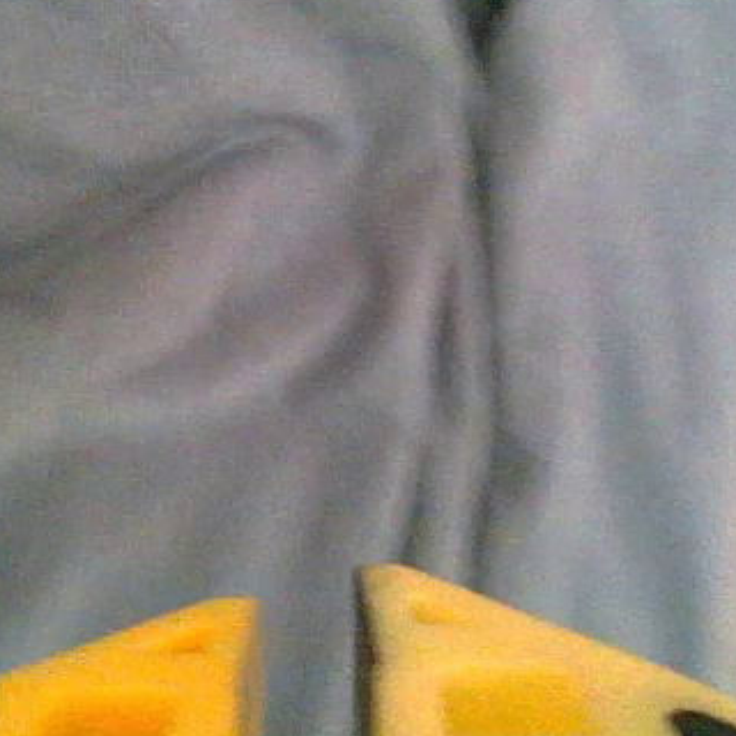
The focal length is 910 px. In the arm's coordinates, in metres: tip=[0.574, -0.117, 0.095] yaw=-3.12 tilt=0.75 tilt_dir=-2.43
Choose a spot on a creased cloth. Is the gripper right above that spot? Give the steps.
Creased cloth: pixel (146, 187)
Spot straight below the gripper: (74, 494)
Offset right in the picture ≈ 0.012 m
Offset up in the picture ≈ 0.052 m
Picture right, in the arm's axes = (cos(yaw), sin(yaw)) = (cos(-3.12), sin(-3.12)) = (-1.000, -0.022)
Picture up, in the arm's axes = (-sin(yaw), cos(yaw)) = (0.022, -1.000)
Move = offset right * picture right + offset up * picture up = 0.012 * (-1.000, -0.022) + 0.052 * (0.022, -1.000) = (-0.011, -0.052) m
Goal = tip + move = (0.574, -0.117) + (-0.011, -0.052) = (0.563, -0.169) m
Length of the move = sqrt((-0.011)^2 + (-0.052)^2) = 0.053 m
Lined up (within 0.02 m)? 0.053 >= 0.02, so no
